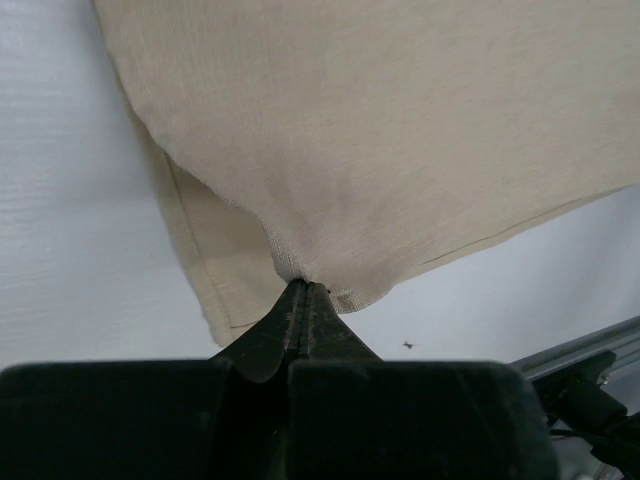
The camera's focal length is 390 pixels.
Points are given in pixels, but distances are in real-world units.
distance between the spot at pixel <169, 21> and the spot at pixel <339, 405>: 0.162 metres
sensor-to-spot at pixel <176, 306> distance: 0.205 metres
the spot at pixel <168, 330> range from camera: 0.209 metres
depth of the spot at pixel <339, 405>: 0.031 metres
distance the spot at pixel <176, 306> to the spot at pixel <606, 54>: 0.316 metres
